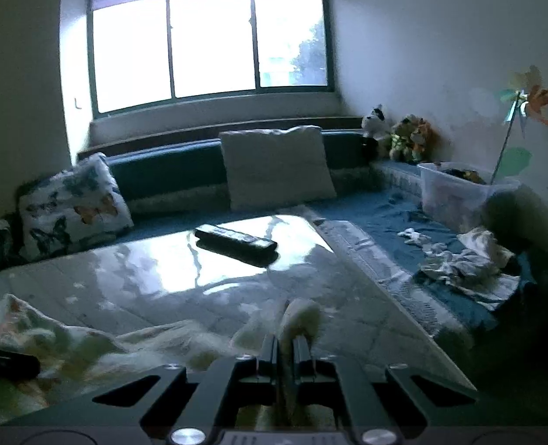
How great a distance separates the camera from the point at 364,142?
1989mm

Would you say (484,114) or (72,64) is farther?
(72,64)

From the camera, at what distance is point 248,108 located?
253.5 centimetres

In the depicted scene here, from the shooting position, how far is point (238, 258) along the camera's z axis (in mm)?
483

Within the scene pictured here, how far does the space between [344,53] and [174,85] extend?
1.409 m

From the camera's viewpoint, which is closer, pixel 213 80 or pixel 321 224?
pixel 321 224

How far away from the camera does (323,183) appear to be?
1851 mm

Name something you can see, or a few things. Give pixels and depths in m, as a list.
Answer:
- black remote [236, 239]: 0.505 m
- plastic bin [458, 189]: 1.177 m
- garment [87, 346]: 0.233 m

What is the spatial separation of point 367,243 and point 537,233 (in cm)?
74.4

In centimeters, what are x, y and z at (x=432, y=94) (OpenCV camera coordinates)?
(87.0, -74.8, 156.6)

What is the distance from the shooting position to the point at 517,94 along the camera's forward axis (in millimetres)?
896

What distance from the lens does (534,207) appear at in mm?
1014

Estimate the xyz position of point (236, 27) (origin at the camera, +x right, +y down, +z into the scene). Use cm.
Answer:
(-32.7, -167.2, 239.6)

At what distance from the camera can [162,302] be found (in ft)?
1.249

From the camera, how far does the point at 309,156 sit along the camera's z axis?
1848mm

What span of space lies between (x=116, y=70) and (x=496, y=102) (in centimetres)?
265.2

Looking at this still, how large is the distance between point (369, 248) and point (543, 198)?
30.54 inches

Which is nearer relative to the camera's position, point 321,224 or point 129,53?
point 321,224
